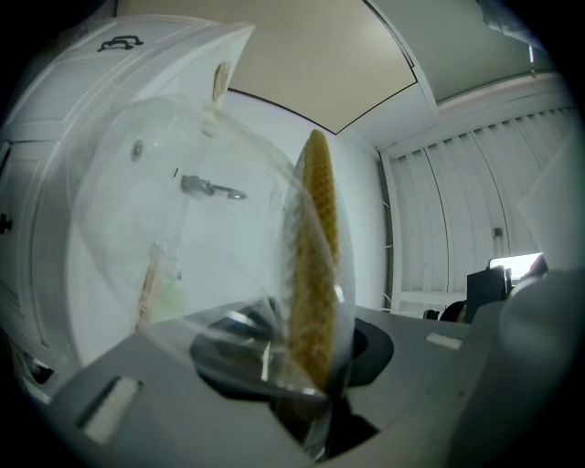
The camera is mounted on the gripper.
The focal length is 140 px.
Which one's further back, point (247, 123) or point (362, 147)?
point (362, 147)
Work out how far point (366, 250) is from point (362, 147). Report lengths in inches. Roughly is fine. Digits only.
51
Pick the farther one: point (270, 142) or point (366, 250).
point (366, 250)
Give the depth of point (362, 248) relative to the camera. Report lengths in inches. Roughly is fine. Digits only.
45
Can you tell how far point (417, 250) is from the camera (inches)? Roughly is fine. Digits only.
48
What's the camera's distance to point (290, 151) (inches)? Roughly is fine. Digits only.
32
